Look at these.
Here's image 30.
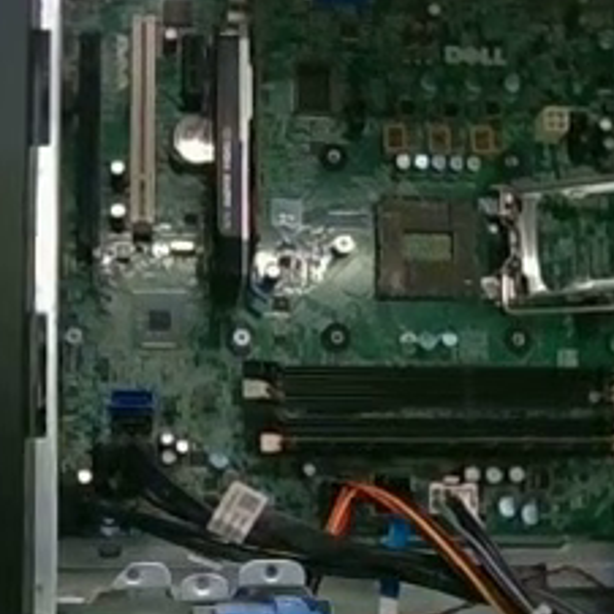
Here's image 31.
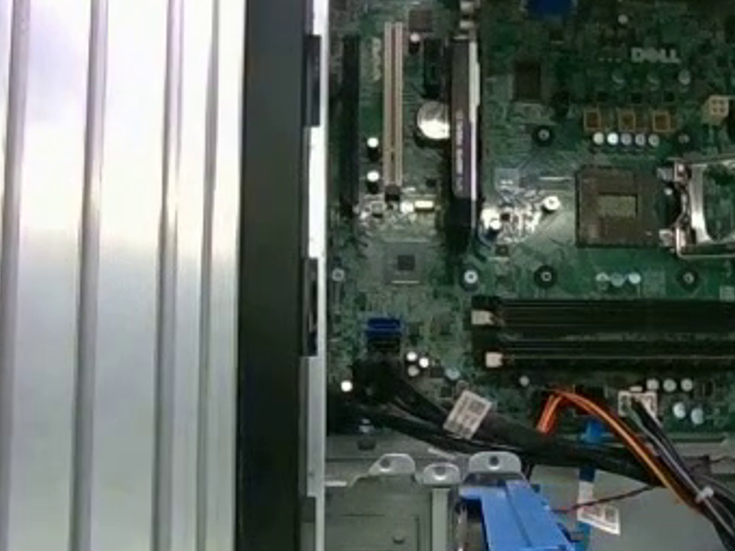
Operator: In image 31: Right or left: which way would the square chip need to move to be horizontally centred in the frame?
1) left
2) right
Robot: 1)
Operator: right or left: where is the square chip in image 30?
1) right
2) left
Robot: 1)
